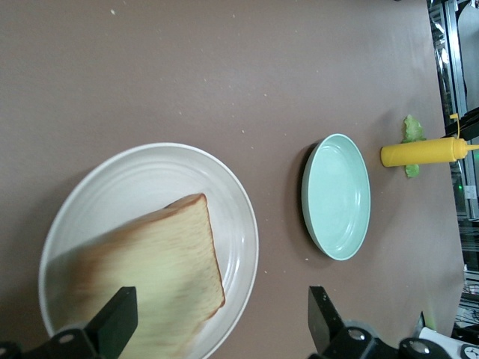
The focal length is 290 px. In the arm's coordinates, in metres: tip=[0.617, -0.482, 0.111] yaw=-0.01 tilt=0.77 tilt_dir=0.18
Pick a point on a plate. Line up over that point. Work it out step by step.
Plate: at (334, 188)
Where the gripper would land: (151, 266)
Gap right in the picture: about 0.339 m
Gap up in the picture: about 0.063 m
Picture right, in the arm's axes = (cos(yaw), sin(yaw)) = (cos(-0.01), sin(-0.01)) = (1.000, -0.010)
Picture up, in the arm's axes = (-sin(yaw), cos(yaw)) = (0.010, 1.000)
Move = gap right * picture right + gap up * picture up = 0.339 * (1.000, -0.010) + 0.063 * (0.010, 1.000) = (0.340, 0.060) m
Target = tip + move = (0.617, -0.482) + (0.340, 0.060) = (0.957, -0.422) m
Length of the move = sqrt(0.340^2 + 0.060^2) = 0.345 m
Lined up to begin with (within 0.02 m)? 0.345 >= 0.02, so no
